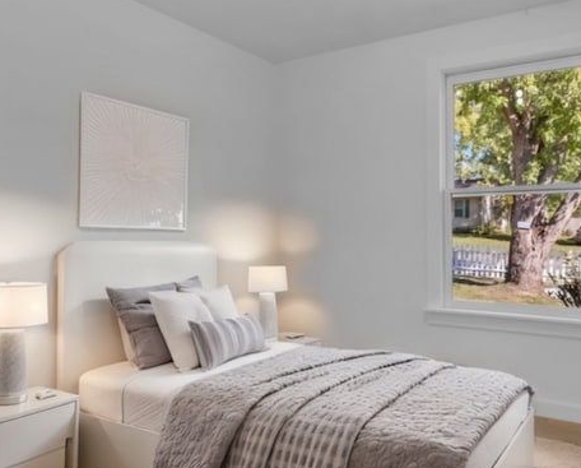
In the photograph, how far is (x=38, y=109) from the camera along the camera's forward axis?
9.65 ft

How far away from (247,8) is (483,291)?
101 inches

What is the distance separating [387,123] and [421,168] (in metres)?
0.46

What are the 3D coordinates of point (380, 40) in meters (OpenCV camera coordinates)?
(0.70, -1.51, 4.21)

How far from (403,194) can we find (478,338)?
1172 mm

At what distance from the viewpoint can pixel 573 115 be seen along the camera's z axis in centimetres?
359

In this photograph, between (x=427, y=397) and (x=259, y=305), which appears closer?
(x=427, y=397)

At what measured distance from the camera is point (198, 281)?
359cm

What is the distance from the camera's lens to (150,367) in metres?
2.95

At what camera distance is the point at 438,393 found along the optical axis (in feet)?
7.76

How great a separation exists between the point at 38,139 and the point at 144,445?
1.69m

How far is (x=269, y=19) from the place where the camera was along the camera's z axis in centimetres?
381

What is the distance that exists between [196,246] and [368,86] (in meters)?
1.85

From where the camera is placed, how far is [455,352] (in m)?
3.93

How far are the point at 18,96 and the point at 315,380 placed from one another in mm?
2104

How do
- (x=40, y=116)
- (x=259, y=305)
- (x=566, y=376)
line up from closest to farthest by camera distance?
(x=40, y=116) < (x=566, y=376) < (x=259, y=305)

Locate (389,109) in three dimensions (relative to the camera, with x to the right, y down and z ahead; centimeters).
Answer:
(77, -97, 419)

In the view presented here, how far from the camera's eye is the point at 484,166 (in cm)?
392

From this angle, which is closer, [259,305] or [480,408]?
[480,408]

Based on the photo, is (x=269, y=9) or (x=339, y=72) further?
(x=339, y=72)

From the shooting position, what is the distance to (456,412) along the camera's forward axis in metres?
2.12

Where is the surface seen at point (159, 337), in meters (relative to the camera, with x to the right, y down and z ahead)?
(-0.72, 0.57, 3.02)

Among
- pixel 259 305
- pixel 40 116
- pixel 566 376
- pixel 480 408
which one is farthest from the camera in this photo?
pixel 259 305
